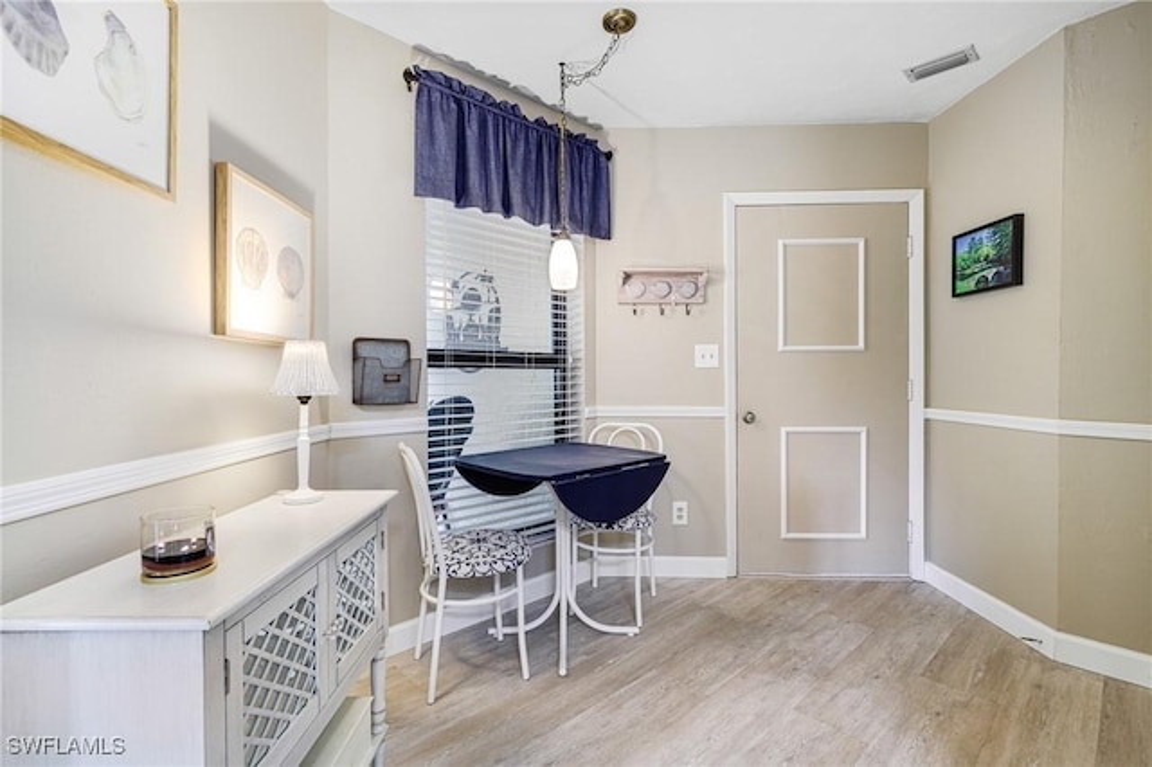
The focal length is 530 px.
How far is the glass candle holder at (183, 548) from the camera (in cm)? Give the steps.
Opposite edges: (140, 544), (216, 544)
Actual size ≈ 12.8 cm
Size in pixels = 216 − 140 = 76 px
Depth = focal length × actual size ÷ size in pixels = 530 × 12.8 ÷ 76 = 89.3 cm
